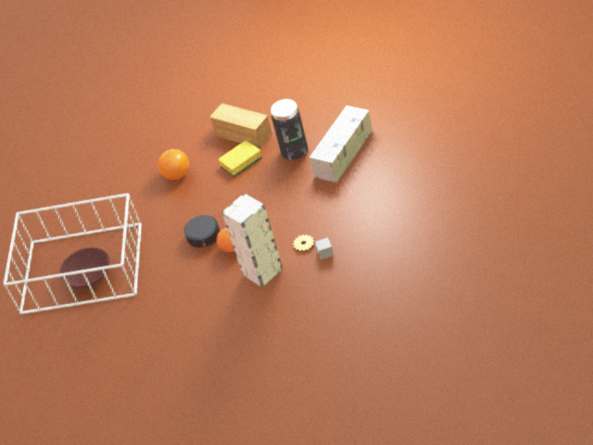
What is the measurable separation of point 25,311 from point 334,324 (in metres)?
0.762

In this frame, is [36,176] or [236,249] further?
[36,176]

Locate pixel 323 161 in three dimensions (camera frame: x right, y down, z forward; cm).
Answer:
(6.8, -15.0, 276.8)

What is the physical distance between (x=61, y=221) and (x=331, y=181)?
0.685 meters

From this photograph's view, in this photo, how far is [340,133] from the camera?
9.269ft

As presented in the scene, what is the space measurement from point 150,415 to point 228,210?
1.570 ft

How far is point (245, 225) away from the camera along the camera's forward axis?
2464 millimetres

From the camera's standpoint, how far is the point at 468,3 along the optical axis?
3.221 metres

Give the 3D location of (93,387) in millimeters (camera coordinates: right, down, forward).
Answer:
(-453, 369, 2490)

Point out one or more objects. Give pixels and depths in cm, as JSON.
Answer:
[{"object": "block", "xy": [241, 125], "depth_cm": 292.0}, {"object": "can", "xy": [202, 231], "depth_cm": 272.1}]

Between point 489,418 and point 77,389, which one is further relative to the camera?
point 77,389

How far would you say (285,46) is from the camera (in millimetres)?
3239

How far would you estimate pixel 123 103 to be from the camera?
3.196 meters

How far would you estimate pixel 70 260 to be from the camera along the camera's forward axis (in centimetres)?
275.0

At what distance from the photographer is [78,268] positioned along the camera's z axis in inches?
108.39

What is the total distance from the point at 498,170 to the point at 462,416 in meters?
0.718

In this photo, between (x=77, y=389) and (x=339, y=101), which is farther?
(x=339, y=101)

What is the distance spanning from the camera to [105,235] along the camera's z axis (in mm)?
2826
